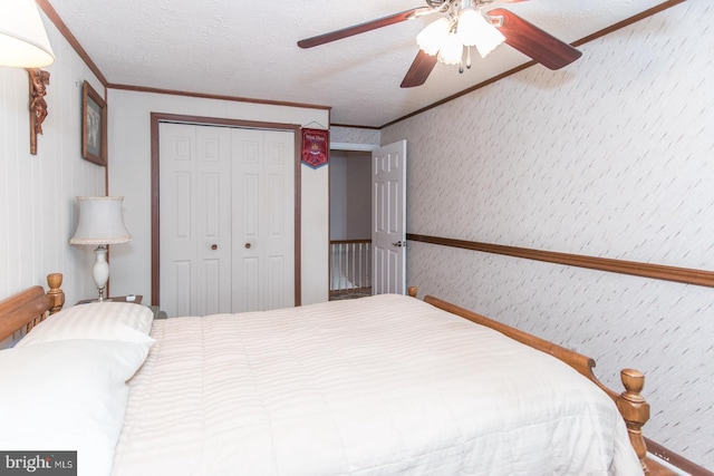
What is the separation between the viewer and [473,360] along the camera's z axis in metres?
1.48

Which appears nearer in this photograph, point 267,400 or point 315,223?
point 267,400

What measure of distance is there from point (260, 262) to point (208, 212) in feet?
2.28

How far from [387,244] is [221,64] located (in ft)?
8.33

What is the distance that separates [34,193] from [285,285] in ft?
7.84

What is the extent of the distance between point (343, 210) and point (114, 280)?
15.9ft

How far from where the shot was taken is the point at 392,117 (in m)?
4.43

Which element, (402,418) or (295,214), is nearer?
(402,418)

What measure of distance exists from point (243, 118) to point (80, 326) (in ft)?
9.05

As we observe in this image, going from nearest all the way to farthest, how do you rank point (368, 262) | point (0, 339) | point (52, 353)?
point (52, 353)
point (0, 339)
point (368, 262)

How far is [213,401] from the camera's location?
1.20 metres

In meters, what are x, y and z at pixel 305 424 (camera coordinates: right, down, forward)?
(-0.15, 0.52, 1.09)

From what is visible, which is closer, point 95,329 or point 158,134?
point 95,329

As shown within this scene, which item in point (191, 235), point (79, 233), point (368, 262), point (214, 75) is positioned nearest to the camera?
point (79, 233)

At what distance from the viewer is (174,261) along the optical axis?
3615 millimetres

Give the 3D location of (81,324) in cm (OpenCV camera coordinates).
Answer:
(-101, 32, 144)

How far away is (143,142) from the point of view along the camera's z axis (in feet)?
11.4

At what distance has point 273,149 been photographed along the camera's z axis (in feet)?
12.9

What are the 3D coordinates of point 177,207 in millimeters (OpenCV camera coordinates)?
(-1656, -279, 3613)

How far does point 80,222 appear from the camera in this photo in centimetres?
232

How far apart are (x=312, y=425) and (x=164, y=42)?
250 cm

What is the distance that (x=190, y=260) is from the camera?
3.67 m

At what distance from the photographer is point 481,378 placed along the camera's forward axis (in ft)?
4.39
